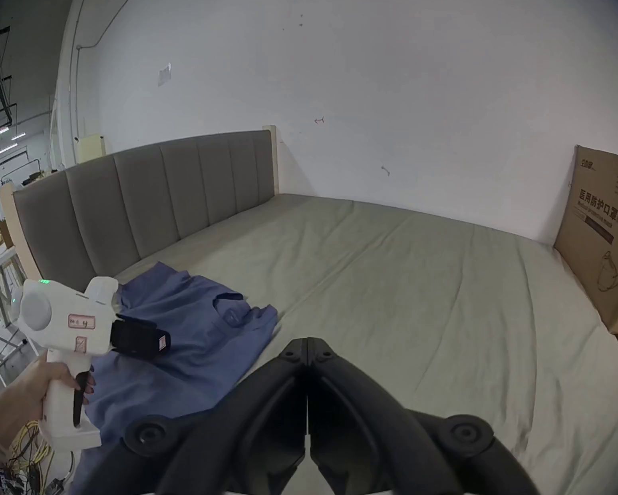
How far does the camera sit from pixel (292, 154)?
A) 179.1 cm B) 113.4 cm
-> B) 113.4 cm
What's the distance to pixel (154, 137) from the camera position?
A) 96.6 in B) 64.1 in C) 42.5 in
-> B) 64.1 in
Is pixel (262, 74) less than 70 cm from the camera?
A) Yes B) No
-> B) No
